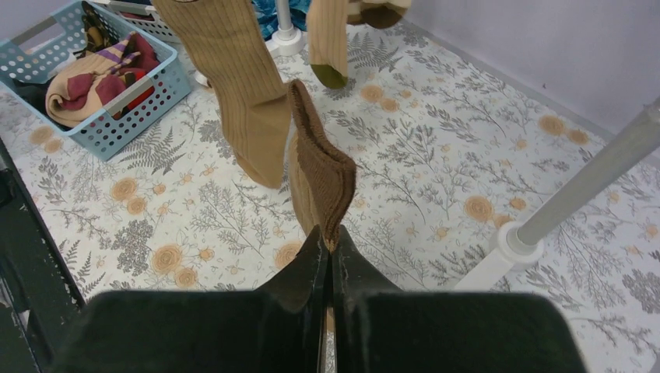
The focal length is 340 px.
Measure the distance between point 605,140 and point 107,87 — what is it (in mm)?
779

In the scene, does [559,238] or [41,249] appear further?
[41,249]

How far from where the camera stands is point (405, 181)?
49.6 centimetres

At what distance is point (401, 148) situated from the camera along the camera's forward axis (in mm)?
525

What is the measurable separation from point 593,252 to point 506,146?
0.608 ft

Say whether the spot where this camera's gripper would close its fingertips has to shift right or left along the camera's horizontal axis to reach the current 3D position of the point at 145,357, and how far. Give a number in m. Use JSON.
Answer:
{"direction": "left", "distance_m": 0.016}

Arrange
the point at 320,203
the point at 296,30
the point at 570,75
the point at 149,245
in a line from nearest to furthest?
the point at 320,203
the point at 149,245
the point at 570,75
the point at 296,30

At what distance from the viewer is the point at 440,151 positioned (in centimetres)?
51.8

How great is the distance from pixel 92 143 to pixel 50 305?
0.760ft

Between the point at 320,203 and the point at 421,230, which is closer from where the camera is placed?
the point at 320,203

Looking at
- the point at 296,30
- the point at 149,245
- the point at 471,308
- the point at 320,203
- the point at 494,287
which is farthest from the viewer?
the point at 296,30

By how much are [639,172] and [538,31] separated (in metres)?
0.256

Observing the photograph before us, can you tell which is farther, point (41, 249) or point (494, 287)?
point (41, 249)

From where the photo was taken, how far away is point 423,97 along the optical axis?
0.574 meters

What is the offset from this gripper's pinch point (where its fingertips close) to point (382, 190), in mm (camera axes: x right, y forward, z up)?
(72, 341, 18)

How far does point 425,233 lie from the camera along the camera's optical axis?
45.5cm

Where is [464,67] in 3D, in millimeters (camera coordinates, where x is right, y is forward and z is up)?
(236, 603, 221)

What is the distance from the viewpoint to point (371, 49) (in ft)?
2.095

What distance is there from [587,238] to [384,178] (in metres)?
0.279

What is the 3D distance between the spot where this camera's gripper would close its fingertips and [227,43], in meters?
0.208

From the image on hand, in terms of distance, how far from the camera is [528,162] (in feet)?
1.641

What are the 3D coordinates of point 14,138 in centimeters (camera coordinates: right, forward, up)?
(-55.4, 57.9, 9.0)

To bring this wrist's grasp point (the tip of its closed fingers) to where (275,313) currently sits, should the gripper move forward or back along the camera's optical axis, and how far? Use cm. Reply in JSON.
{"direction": "back", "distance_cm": 11.2}

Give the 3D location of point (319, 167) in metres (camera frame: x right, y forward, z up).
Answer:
(-0.005, 0.111, 0.008)

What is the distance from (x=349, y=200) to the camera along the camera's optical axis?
10.5 centimetres

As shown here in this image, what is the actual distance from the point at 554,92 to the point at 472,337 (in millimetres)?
656

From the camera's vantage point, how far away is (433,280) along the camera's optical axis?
0.424 meters
